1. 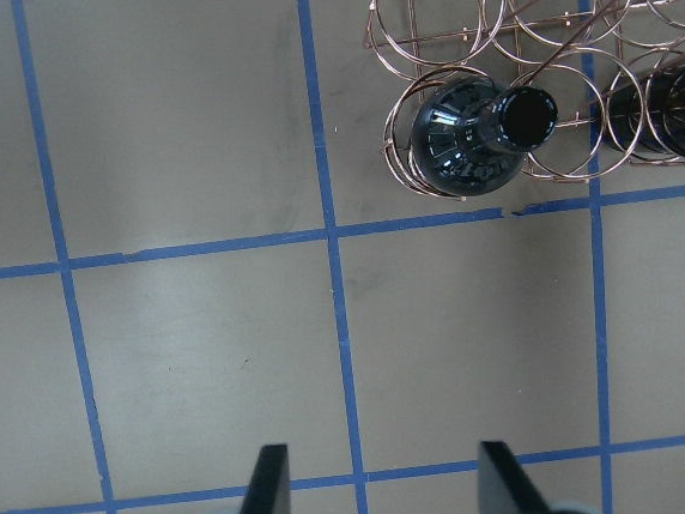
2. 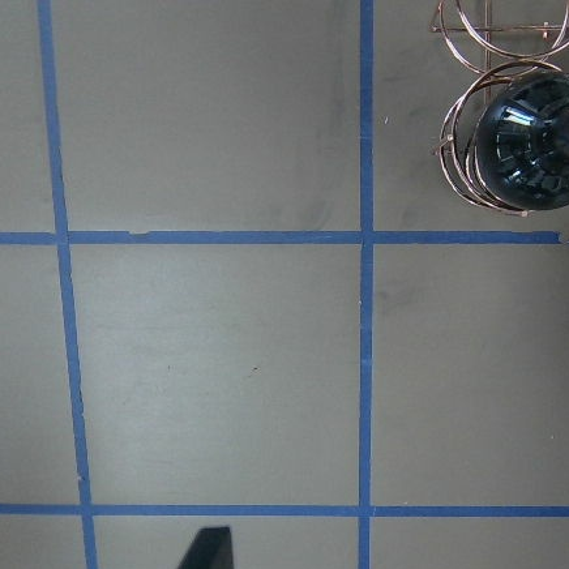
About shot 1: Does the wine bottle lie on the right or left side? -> right
